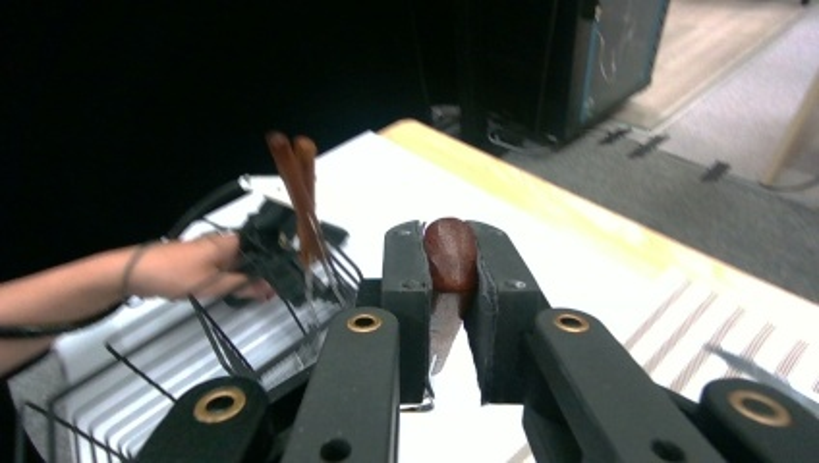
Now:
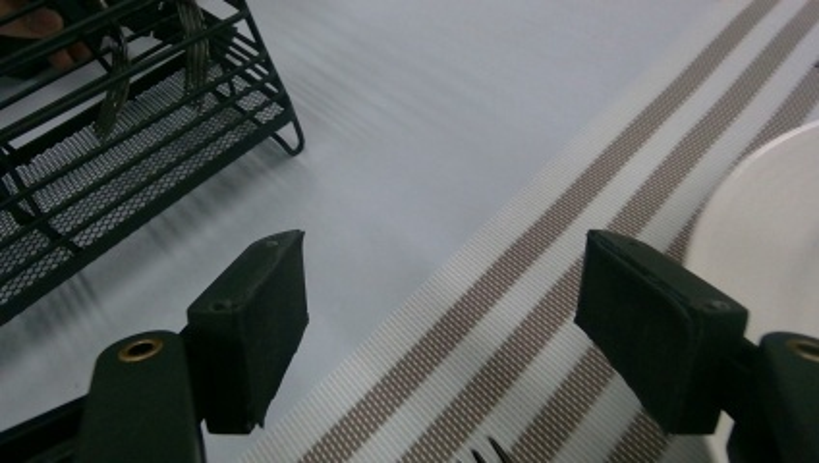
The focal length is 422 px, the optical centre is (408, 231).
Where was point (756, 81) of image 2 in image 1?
[666, 353]
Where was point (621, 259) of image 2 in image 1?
on the gripper
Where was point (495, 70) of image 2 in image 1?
hidden
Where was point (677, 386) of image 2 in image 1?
on the gripper
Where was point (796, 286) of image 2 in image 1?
out of view
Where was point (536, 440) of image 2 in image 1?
out of view
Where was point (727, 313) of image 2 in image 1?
on the gripper
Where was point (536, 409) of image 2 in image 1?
out of view
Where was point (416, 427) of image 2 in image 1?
out of view
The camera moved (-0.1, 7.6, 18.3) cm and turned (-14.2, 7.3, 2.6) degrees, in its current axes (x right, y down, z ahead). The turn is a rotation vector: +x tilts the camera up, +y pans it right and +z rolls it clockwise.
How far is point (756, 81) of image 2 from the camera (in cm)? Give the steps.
In image 1: (666, 353)
Lens distortion: small
Corrected for the turn = (666, 353) rotated by (14.2, -7.3, -2.6) degrees = (592, 232)
Parallax in x = 592 - 756 = -164 px
Pixels from centre = 592 - 408 = 184 px
Depth = (focal length * move right - pixels from centre * move ahead) / parallax = (422 * (-0.1) - 184 * 18.3) / (-164) = (-42.2 - 3367.2) / (-164) = -3409.4 / (-164) = 20.8 cm
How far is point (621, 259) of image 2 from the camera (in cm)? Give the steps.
In image 1: it moves with the camera, so can't triangulate
Depth: about 8.4 cm
